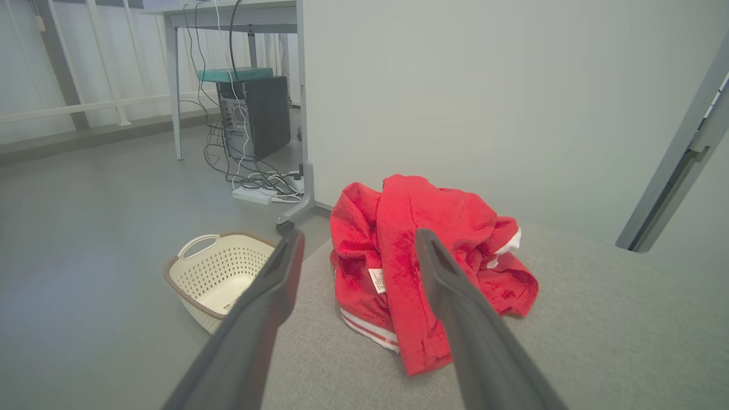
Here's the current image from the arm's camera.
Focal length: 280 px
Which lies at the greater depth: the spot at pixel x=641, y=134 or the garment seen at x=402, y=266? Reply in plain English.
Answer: I'd go with the spot at pixel x=641, y=134.
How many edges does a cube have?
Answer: Twelve edges
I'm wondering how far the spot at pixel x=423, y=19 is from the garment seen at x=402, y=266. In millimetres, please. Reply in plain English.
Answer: Roughly 701mm in a straight line.
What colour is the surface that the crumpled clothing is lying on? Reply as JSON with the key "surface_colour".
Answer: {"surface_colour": "grey"}
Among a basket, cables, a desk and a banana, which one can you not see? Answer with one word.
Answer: Banana
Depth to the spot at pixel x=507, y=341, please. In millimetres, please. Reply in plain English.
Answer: Maybe 63mm.
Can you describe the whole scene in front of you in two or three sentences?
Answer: A crumpled red piece of clothing with white trim lies on a light grey surface between my two gripper fingers. A cream basket with a brown rim sits to the left, and a plain pale panel stands behind the clothing. Further back, there is a desk with a dark box and a tangle of cables under it.
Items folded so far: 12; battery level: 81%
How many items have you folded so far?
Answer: 12 items
